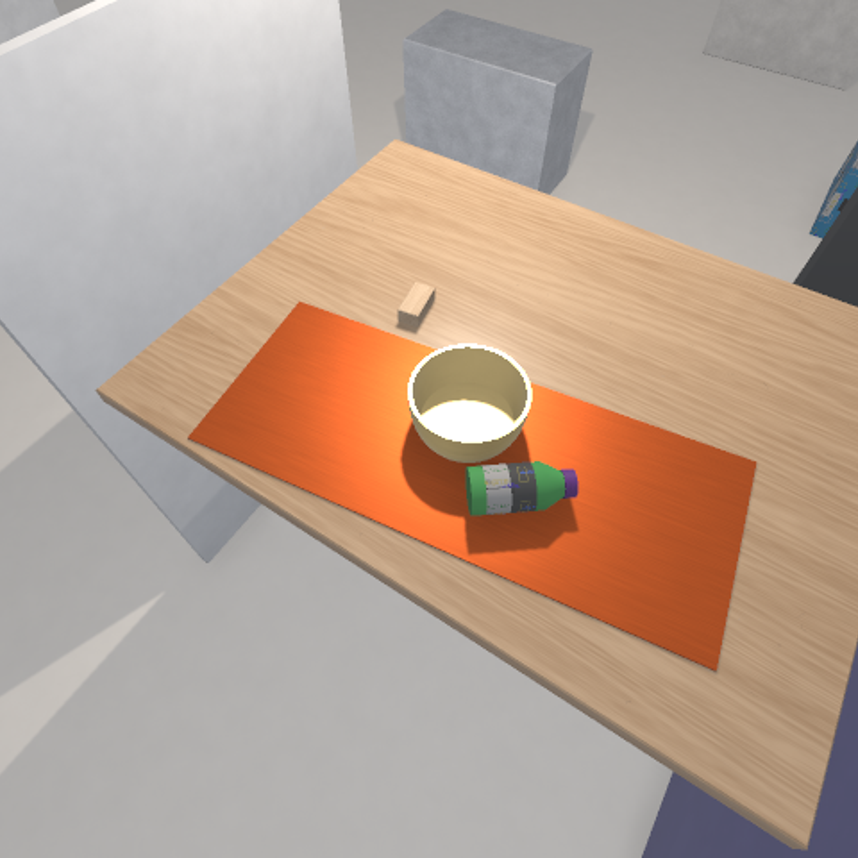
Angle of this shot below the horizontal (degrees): 56 degrees
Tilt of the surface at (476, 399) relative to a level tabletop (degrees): 0 degrees
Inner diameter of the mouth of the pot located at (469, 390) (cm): 12.4 cm
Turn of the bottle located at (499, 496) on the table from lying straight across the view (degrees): 5 degrees
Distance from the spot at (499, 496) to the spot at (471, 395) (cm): 15.7 cm
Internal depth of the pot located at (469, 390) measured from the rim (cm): 5.4 cm
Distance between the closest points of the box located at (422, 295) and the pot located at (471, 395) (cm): 9.9 cm
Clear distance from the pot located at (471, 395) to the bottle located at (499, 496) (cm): 1.3 cm
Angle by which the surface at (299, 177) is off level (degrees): 90 degrees
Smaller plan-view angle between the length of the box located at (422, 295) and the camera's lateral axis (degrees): 67 degrees
